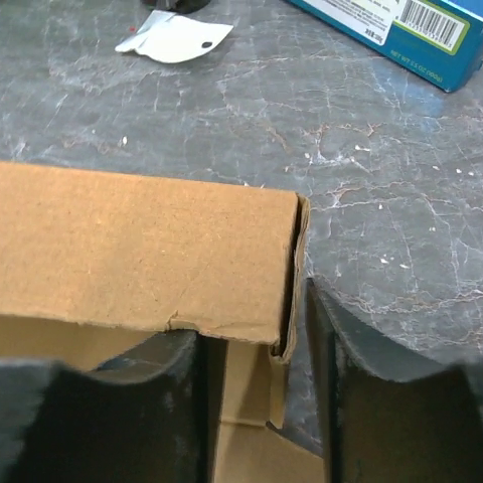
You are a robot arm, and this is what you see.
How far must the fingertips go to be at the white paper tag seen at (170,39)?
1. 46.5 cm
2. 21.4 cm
2.

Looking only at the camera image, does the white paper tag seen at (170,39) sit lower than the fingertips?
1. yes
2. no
2.

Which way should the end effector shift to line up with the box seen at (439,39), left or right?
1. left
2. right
2.

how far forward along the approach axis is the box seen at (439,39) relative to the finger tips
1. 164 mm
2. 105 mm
1.

